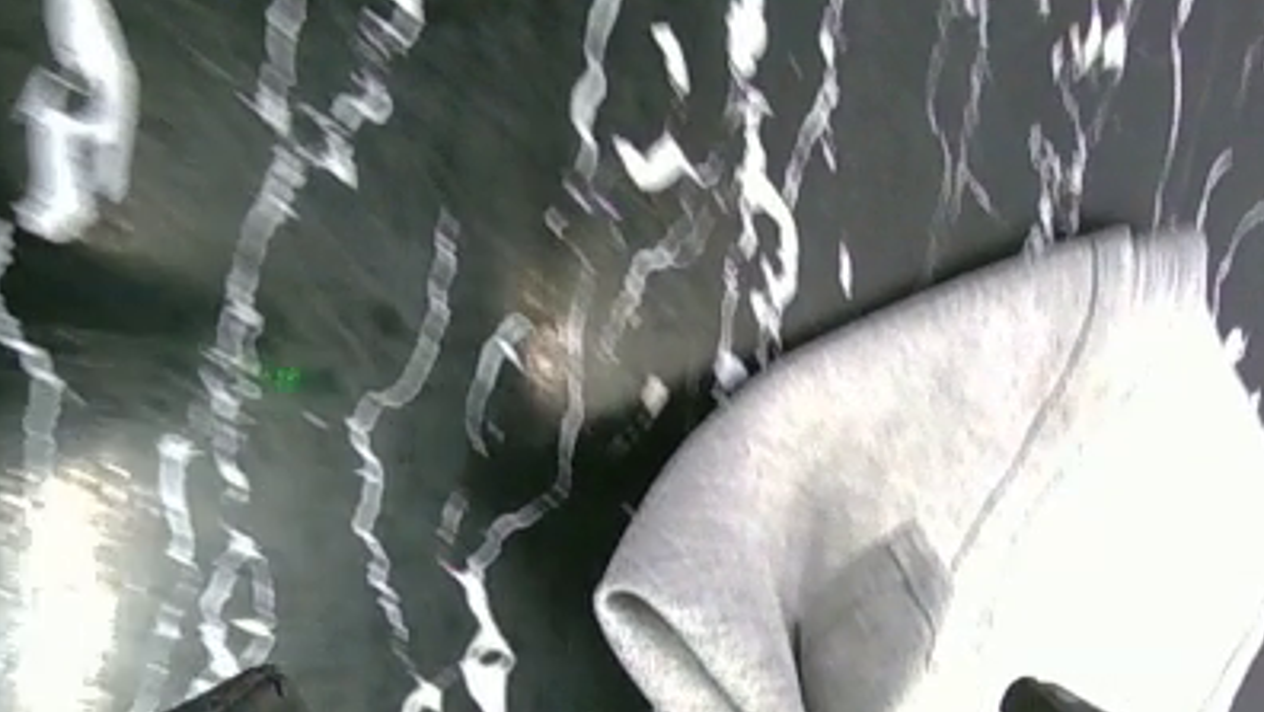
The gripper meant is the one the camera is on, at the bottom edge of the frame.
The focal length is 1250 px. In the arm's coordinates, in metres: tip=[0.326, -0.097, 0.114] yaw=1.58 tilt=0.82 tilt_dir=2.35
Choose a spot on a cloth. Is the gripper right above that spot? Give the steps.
Cloth: pixel (1007, 480)
Going straight down, the gripper lands at: (311, 485)
Error right in the picture ≈ 0.191 m
Error up in the picture ≈ -0.029 m
Picture right, in the arm's axes = (cos(yaw), sin(yaw)) = (cos(1.58), sin(1.58)) = (-0.009, 1.000)
Picture up, in the arm's axes = (-sin(yaw), cos(yaw)) = (-1.000, -0.009)
Move = error right × picture right + error up × picture up = 0.191 × (-0.009, 1.000) + (-0.029) × (-1.000, -0.009) = (0.027, 0.191) m
New position = tip + move = (0.326, -0.097) + (0.027, 0.191) = (0.353, 0.094) m
Length of the move = √(0.027² + 0.191²) = 0.193 m
Lined up (within 0.02 m)? 0.193 ≥ 0.02, so no
